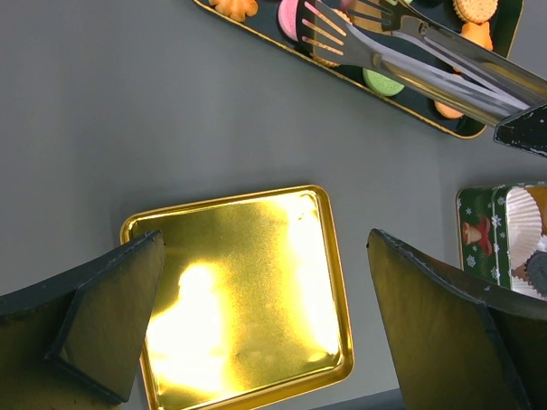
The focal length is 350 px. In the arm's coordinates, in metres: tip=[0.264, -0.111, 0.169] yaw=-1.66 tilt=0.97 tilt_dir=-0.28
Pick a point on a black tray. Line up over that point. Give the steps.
Black tray: at (505, 33)
Going straight down, the gripper lands at: (218, 228)
Offset right in the picture ≈ 0.289 m
Offset up in the picture ≈ 0.194 m
Picture right, in the arm's axes = (cos(yaw), sin(yaw)) = (cos(-1.66), sin(-1.66)) = (-0.089, -0.996)
Picture up, in the arm's axes = (-sin(yaw), cos(yaw)) = (0.996, -0.089)
Move = offset right × picture right + offset up × picture up = 0.289 × (-0.089, -0.996) + 0.194 × (0.996, -0.089) = (0.168, -0.305) m
New position = tip + move = (0.264, -0.111) + (0.168, -0.305) = (0.432, -0.416) m
Distance to move = √(0.168² + (-0.305)²) = 0.348 m
Lined up before the move (within 0.02 m)? 0.348 ≥ 0.02, so no
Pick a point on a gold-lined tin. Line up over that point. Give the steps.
Gold-lined tin: at (249, 332)
Going straight down, the gripper lands at: (218, 228)
Offset right in the picture ≈ 0.027 m
Offset up in the picture ≈ -0.089 m
Picture right, in the arm's axes = (cos(yaw), sin(yaw)) = (cos(-1.66), sin(-1.66)) = (-0.089, -0.996)
Picture up, in the arm's axes = (-sin(yaw), cos(yaw)) = (0.996, -0.089)
Move = offset right × picture right + offset up × picture up = 0.027 × (-0.089, -0.996) + (-0.089) × (0.996, -0.089) = (-0.091, -0.019) m
New position = tip + move = (0.264, -0.111) + (-0.091, -0.019) = (0.173, -0.130) m
Distance to move = √((-0.091)² + (-0.019)²) = 0.093 m
Lined up before the move (within 0.02 m)? 0.093 ≥ 0.02, so no
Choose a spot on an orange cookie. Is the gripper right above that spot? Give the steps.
Orange cookie: at (476, 0)
Going straight down, the gripper lands at: (218, 228)
Offset right in the picture ≈ 0.252 m
Offset up in the picture ≈ 0.223 m
Picture right, in the arm's axes = (cos(yaw), sin(yaw)) = (cos(-1.66), sin(-1.66)) = (-0.089, -0.996)
Picture up, in the arm's axes = (-sin(yaw), cos(yaw)) = (0.996, -0.089)
Move = offset right × picture right + offset up × picture up = 0.252 × (-0.089, -0.996) + 0.223 × (0.996, -0.089) = (0.200, -0.271) m
New position = tip + move = (0.264, -0.111) + (0.200, -0.271) = (0.464, -0.382) m
Distance to move = √(0.200² + (-0.271)²) = 0.337 m
Lined up (within 0.02 m)? 0.337 ≥ 0.02, so no
